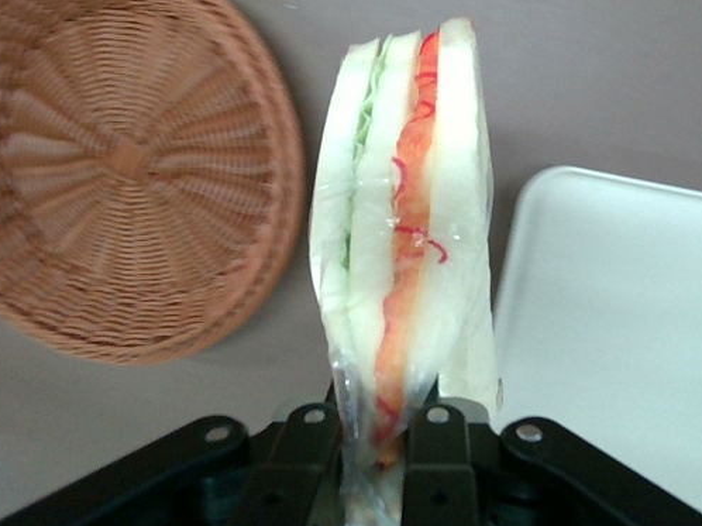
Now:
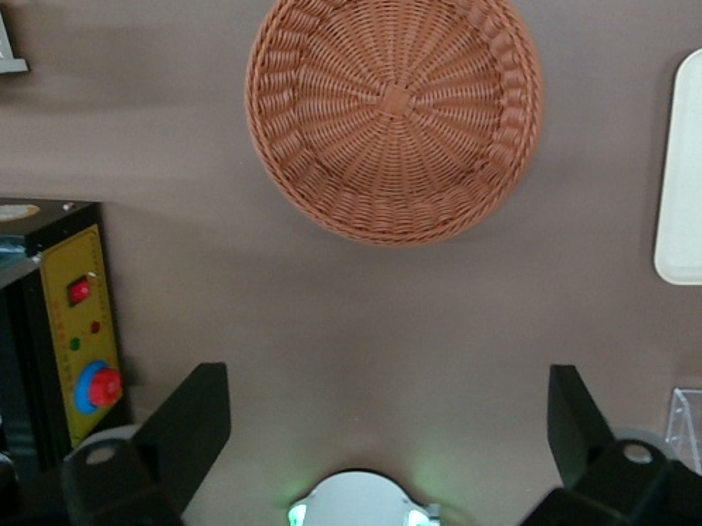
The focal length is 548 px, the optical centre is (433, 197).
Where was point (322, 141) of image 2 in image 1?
[30, 194]
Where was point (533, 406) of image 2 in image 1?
out of view
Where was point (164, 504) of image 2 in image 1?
on the gripper
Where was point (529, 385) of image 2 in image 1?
out of view
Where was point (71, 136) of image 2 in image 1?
out of view
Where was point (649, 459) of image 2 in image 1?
on the gripper
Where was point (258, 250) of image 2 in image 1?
out of view
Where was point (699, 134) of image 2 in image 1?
[550, 287]
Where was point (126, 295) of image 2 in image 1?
out of view
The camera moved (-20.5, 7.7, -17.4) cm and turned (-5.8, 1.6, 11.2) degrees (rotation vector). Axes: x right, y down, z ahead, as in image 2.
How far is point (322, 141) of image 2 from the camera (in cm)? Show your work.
In image 1: (30, 194)
Lens distortion: small
Without the rotation = (30, 194) rotated by (5.8, -1.6, -11.2) degrees = (9, 220)
Shift in x = 9 − 322 = -313 px
Pixels from centre = 9 − 433 = -424 px
Depth = (focal length × move right − pixels from centre × move ahead) / shift = (548 × (-20.5) − (-424) × (-17.4)) / (-313) = (-11234 − 7377.6) / (-313) = -18611.6 / (-313) = 59.5 cm
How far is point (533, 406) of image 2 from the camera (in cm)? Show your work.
In image 1: out of view, so can't triangulate
Estimated depth ≈ 69.0 cm
